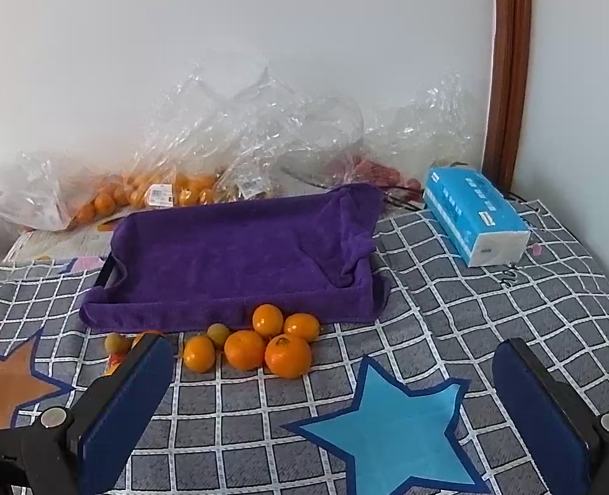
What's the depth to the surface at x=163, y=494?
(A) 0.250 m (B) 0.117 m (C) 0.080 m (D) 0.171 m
A
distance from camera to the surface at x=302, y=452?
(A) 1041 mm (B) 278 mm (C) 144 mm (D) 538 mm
B
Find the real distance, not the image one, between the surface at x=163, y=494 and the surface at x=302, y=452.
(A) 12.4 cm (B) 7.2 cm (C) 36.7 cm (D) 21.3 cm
A
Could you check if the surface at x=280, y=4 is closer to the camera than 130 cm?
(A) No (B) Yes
B
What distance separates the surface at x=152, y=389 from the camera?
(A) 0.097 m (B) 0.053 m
A
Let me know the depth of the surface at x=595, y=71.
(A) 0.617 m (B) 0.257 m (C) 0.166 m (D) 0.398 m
D
